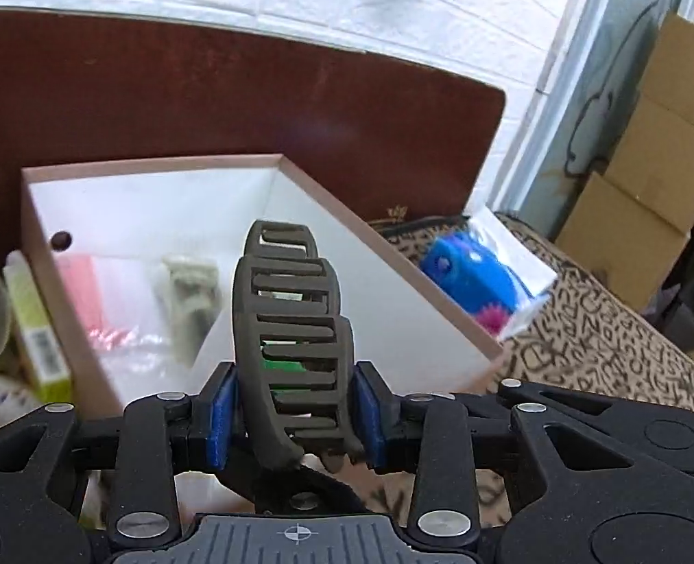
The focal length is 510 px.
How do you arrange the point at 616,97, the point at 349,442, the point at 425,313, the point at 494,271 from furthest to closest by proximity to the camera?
the point at 616,97 > the point at 494,271 > the point at 425,313 > the point at 349,442

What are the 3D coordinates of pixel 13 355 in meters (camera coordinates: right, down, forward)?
(-0.235, 0.057, 0.306)

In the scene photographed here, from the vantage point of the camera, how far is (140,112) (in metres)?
0.38

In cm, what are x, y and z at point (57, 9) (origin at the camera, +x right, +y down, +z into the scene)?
(-20.0, -19.0, 27.9)

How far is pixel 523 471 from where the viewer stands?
8.2 centimetres

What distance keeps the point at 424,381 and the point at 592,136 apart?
3.849ft

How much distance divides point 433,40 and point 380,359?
42.7 centimetres

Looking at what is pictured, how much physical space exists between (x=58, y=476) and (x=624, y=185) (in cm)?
152.0

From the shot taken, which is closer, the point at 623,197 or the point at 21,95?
the point at 21,95

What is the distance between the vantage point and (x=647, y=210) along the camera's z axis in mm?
1265

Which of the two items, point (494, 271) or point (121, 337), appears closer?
point (121, 337)

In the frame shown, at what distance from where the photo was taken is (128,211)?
416 mm

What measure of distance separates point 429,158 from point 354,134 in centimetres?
17.3

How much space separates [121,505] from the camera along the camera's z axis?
0.208ft

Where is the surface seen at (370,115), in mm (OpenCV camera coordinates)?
(30, -190, 568)

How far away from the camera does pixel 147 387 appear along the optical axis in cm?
35.8

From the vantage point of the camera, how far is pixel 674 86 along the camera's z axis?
113.1 centimetres

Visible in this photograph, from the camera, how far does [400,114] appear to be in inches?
23.68

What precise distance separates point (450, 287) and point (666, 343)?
45.8 cm

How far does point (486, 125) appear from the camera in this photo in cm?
75.2

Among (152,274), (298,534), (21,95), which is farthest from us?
(152,274)

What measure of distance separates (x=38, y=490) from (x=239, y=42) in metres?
0.41
